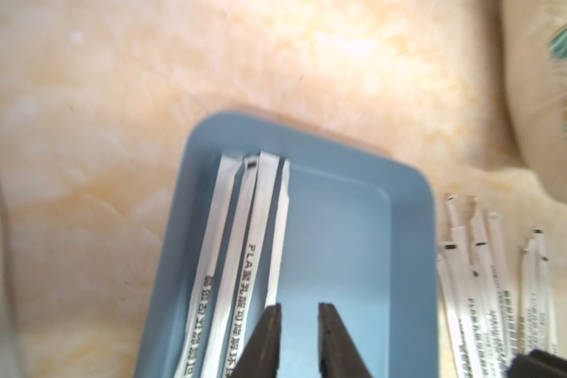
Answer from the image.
> Estimate the distance between the fingertips and the slate-blue tray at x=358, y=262. Give it in cm. No need to be exact.
approximately 11 cm
